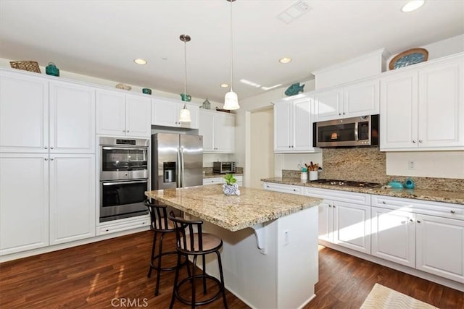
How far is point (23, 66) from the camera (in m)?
2.77
